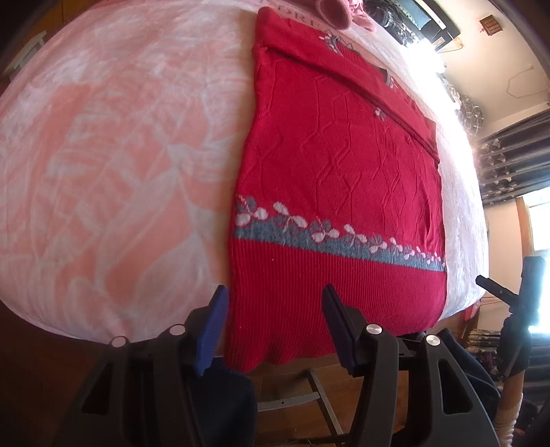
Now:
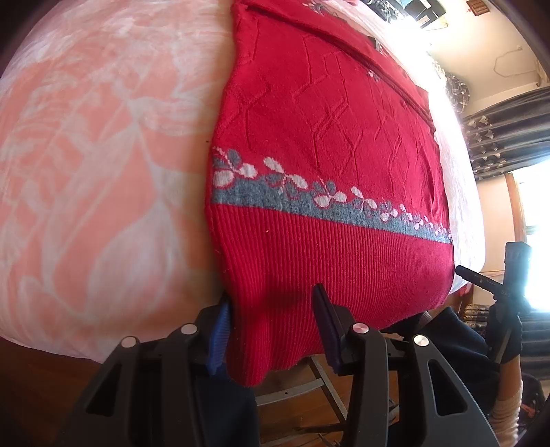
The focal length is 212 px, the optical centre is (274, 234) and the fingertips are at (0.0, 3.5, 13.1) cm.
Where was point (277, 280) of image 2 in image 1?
[277, 296]
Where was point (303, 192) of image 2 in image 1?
[303, 230]
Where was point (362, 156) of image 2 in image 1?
[357, 197]
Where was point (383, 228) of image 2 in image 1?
[371, 258]
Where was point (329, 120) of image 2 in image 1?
[331, 166]
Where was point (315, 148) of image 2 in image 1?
[316, 192]
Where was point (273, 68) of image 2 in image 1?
[286, 119]
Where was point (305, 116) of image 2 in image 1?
[310, 164]
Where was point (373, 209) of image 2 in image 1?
[362, 242]
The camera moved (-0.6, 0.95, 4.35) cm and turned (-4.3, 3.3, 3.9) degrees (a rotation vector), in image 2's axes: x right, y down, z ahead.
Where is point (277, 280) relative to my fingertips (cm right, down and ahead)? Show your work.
Same point in image 1: (277, 296)
Lens distortion: small
Corrected for the turn = (277, 296) rotated by (4.3, -3.3, -3.9) degrees = (268, 279)
Parallax in x = 268 - 277 = -9 px, too small to triangulate
Estimated depth ≈ 12.0 cm
Right of the camera = (x - centre x) × depth / focal length = (277 - 274) × 12.0 / 212 = 0.2 cm
Down from the camera = (y - centre y) × depth / focal length = (280 - 234) × 12.0 / 212 = 2.6 cm
From the fingertips = (right, down, depth) - fingertips = (0.2, 2.6, 12.0) - (0.0, 3.5, 13.1) = (0.2, -0.9, -1.1) cm
Would the fingertips close on that exact spot? maybe
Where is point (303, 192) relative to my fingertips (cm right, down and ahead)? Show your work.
Same point in image 1: (303, 230)
Lens distortion: small
Corrected for the turn = (303, 230) rotated by (4.3, -3.3, -3.9) degrees = (290, 213)
Parallax in y = 213 - 192 = 21 px
Pixels from centre = 213 - 234 = -21 px
Depth = (focal length × move down - pixels from centre × move ahead) / parallax = (212 × 0.95 - (-21) × 4.35) / 21 = (201.4 - (-91.35)) / 21 = 292.75 / 21 = 13.9 cm
Right of the camera = (x - centre x) × depth / focal length = (303 - 274) × 13.9 / 212 = 1.9 cm
Down from the camera = (y - centre y) × depth / focal length = (192 - 234) × 13.9 / 212 = -2.8 cm
From the fingertips = (right, down, depth) - fingertips = (1.9, -2.8, 13.9) - (0.0, 3.5, 13.1) = (1.9, -6.3, 0.8) cm
Would the fingertips close on that exact spot? no
